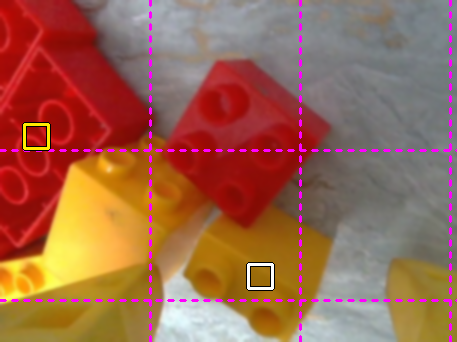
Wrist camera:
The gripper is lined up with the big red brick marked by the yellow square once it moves 0.071 meters to the left and 0.030 meters up.
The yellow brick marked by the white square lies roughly 0.013 meters from the fingertips.
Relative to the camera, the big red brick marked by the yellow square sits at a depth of 0.104 meters.
